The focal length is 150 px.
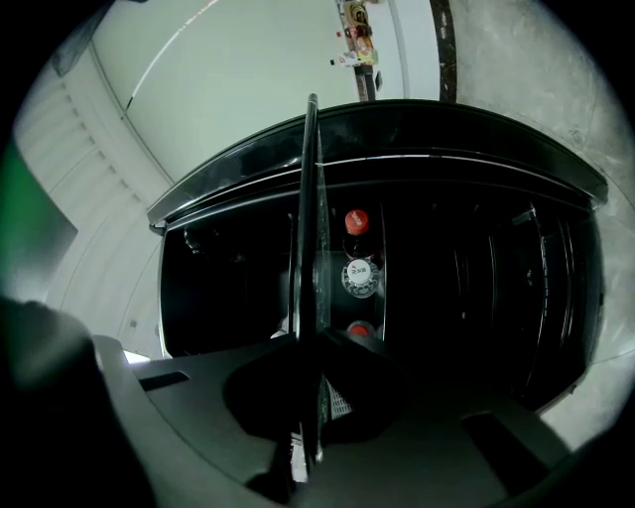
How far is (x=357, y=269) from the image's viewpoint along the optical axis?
0.19m

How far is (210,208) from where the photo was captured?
238 millimetres

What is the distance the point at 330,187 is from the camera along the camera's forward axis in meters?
0.17

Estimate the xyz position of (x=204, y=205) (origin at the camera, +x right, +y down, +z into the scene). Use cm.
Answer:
(-22.0, -9.3, 24.1)

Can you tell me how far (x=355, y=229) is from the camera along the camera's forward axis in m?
0.18

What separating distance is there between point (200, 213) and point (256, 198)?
0.498ft

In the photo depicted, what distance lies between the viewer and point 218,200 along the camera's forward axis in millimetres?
225

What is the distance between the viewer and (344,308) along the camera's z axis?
436 mm

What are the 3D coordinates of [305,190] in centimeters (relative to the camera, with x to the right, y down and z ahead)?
(-1.0, -4.6, 10.4)

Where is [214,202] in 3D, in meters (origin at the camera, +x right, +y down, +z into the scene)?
(-0.187, -0.092, 0.230)

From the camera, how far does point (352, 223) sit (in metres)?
0.19

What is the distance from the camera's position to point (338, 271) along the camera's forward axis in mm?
464

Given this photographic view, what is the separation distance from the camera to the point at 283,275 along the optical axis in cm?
53.5
